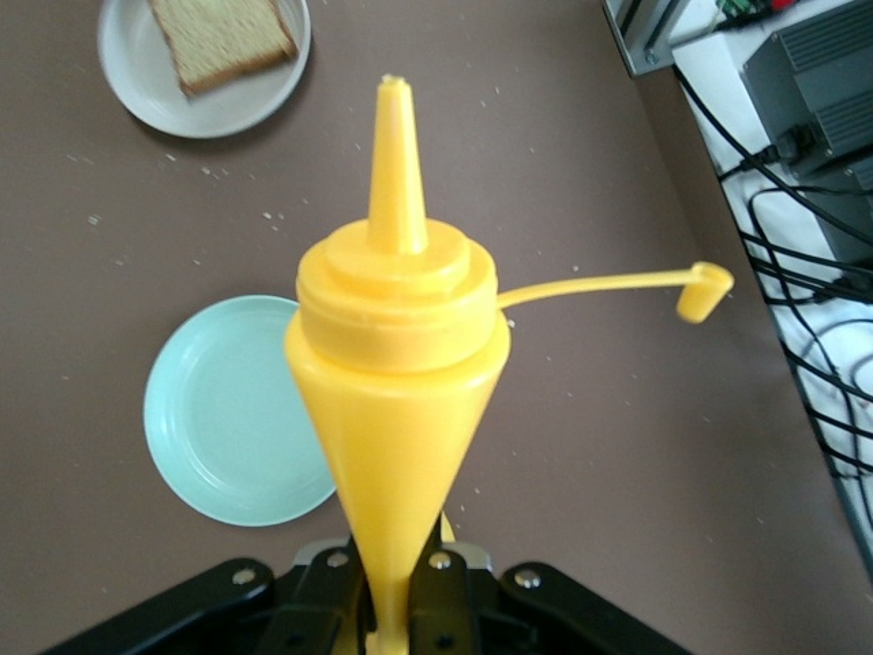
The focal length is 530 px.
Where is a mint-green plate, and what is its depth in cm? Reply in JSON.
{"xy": [232, 437], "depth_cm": 47.5}
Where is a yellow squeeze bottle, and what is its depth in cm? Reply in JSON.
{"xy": [398, 335], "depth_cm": 9.3}
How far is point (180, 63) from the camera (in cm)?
48.9
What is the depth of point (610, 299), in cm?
47.5
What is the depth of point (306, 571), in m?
0.114
